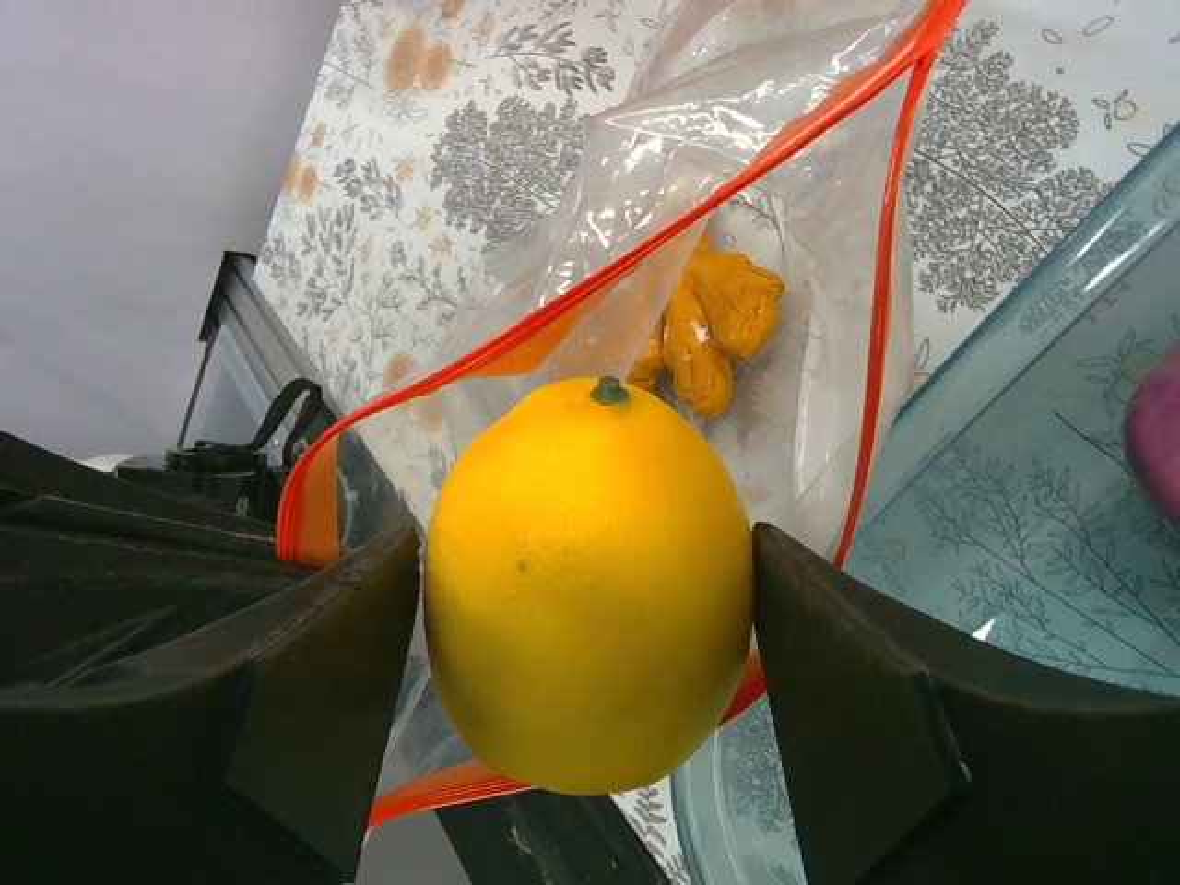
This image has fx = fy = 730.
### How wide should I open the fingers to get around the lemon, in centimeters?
5.9

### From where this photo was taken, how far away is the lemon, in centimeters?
11.8

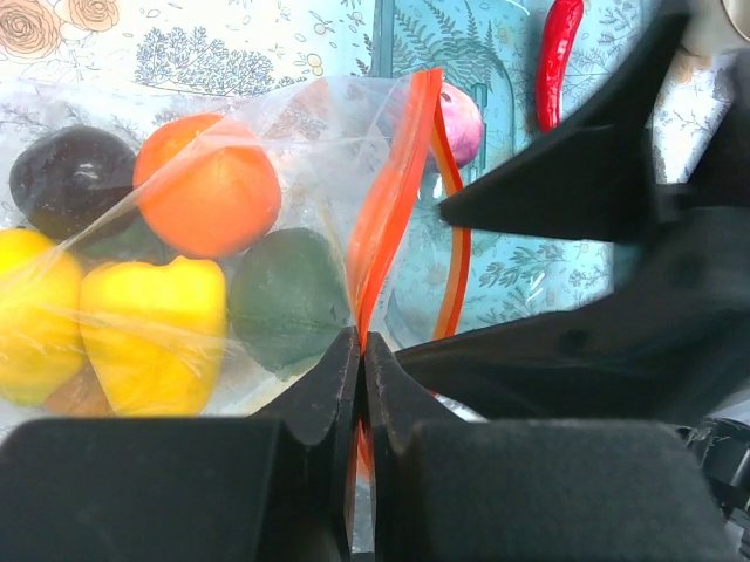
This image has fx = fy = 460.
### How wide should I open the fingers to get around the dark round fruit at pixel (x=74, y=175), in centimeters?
6.1

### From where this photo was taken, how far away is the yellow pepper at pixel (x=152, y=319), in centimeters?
22.2

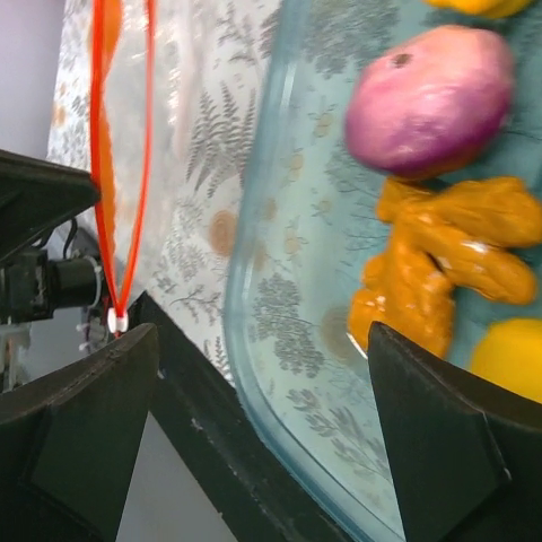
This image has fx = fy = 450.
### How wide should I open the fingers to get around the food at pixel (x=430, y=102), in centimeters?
6.4

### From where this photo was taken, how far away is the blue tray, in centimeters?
31.5

